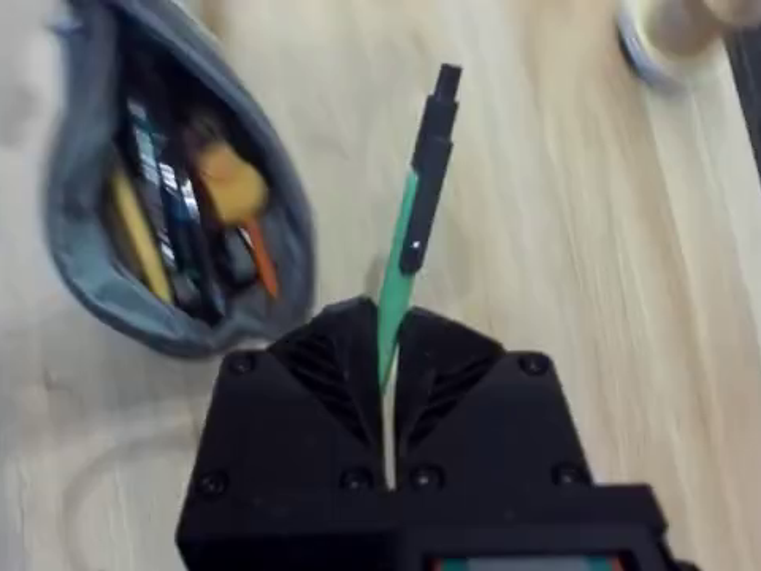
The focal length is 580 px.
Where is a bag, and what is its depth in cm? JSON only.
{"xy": [111, 292], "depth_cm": 29.2}
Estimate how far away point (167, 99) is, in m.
0.331
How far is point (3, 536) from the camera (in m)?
0.318
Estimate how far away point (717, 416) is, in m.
0.427
